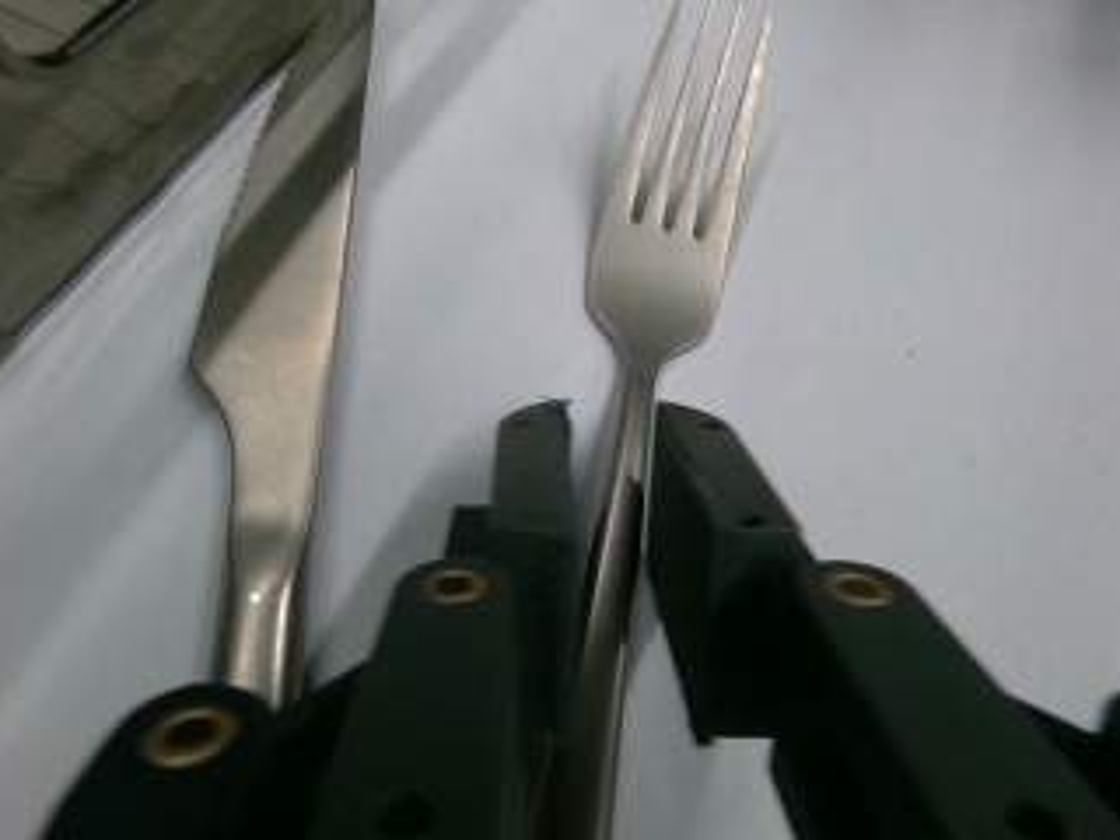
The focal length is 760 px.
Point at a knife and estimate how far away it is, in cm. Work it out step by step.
Location: (271, 306)
Edges: (194, 339), (329, 354)
Size in pixels = √((329 − 194)² + (354 − 339)²) = 136 px
True size ≈ 2.0 cm
Depth = focal length × true size ÷ size in pixels = 760 × 2.0 ÷ 136 = 11.2 cm
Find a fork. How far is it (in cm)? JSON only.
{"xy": [663, 236], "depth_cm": 13.3}
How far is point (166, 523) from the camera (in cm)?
10.6
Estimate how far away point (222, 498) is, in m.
0.109
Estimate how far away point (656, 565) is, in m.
0.092
